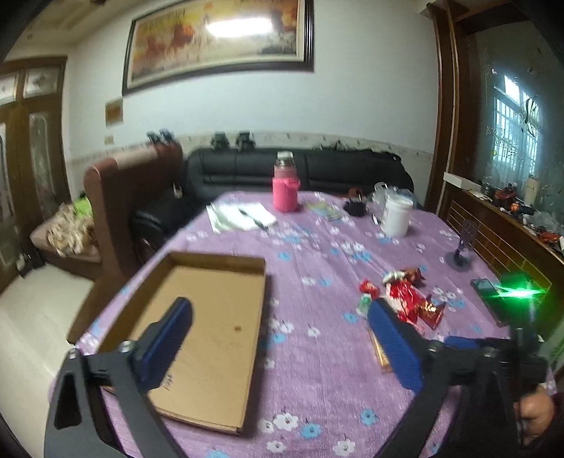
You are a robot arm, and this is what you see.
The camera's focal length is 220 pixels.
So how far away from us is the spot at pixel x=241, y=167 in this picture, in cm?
about 157.7 cm
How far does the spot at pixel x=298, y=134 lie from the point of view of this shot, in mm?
about 1705 mm
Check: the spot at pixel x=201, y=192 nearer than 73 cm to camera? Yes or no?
no
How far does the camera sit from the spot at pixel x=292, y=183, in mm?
about 658 mm
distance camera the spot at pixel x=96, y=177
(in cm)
about 89.4 cm
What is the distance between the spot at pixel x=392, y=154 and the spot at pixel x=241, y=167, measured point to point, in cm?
about 122.5 cm
